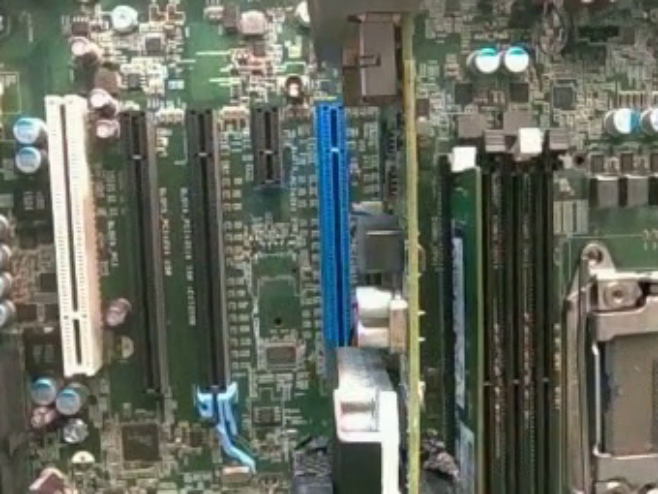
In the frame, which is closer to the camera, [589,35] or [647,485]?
[589,35]

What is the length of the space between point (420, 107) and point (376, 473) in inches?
5.88

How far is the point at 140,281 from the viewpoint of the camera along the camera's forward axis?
0.25 metres

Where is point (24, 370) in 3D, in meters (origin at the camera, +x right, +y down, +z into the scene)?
(-0.097, 0.039, 0.243)

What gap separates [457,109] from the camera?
249mm

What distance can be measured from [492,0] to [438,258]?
0.09 m

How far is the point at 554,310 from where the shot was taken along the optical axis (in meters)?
0.26

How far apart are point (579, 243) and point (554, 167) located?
0.102 feet

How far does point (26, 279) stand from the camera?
0.803 feet

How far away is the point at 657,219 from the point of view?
257 millimetres

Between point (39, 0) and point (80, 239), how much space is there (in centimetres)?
7.6

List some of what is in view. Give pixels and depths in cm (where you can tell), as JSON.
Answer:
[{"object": "gpu", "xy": [374, 425]}, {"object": "motherboard", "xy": [258, 328], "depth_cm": 25.2}]

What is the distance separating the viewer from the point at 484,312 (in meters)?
0.25

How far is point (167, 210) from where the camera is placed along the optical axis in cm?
24.7

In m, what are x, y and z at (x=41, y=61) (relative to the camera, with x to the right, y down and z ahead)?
(-0.091, -0.059, 0.239)

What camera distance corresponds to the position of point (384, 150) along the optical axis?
24.6 cm
